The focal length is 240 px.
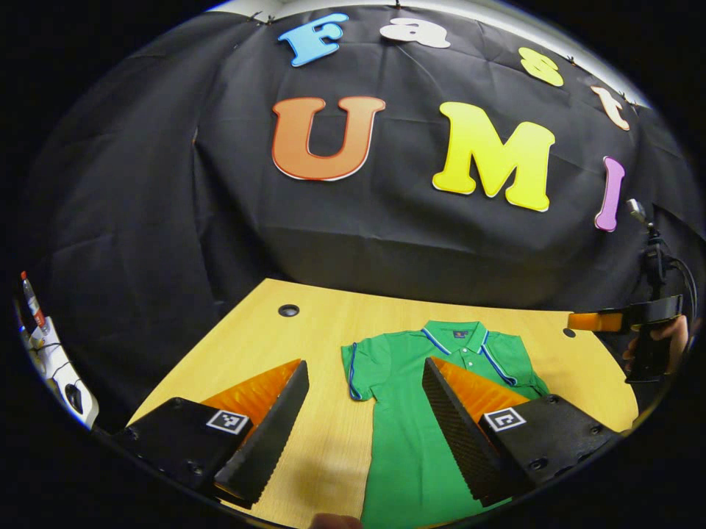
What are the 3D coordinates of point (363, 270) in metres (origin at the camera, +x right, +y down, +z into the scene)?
(0.029, 0.019, 0.642)

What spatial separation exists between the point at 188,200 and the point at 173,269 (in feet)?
0.723

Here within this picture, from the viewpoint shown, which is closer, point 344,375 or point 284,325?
point 344,375

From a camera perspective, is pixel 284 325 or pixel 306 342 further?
pixel 284 325

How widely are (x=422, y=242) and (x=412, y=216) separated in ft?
0.269

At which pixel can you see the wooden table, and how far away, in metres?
[246,346], 0.412 metres

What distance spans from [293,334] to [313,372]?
122mm

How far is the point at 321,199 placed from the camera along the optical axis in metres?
0.582

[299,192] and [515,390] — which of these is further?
[299,192]

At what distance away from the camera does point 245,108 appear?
0.475m

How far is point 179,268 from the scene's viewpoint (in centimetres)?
54.0

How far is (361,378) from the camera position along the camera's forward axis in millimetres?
361

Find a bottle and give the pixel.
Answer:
(35, 308)

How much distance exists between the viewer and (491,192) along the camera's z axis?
0.493 meters

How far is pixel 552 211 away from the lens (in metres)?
0.463

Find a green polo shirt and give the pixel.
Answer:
(415, 433)

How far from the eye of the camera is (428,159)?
0.501 meters

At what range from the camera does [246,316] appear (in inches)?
20.03

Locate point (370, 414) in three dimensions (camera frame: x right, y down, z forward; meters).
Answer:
(0.022, 0.257, 0.288)

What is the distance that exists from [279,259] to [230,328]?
0.933 feet
